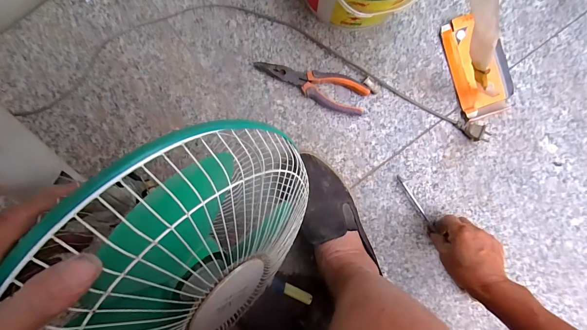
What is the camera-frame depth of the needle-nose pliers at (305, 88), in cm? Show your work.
Edges: (254, 66), (364, 111)
Actual size across the view ≈ 18.7 cm
Size in the image = √((364 − 254)² + (111 − 66)²) = 119 px
Focal length ≈ 290 px
Depth = focal length × actual size ÷ size in the image = 290 × 18.7 ÷ 119 = 45.6 cm
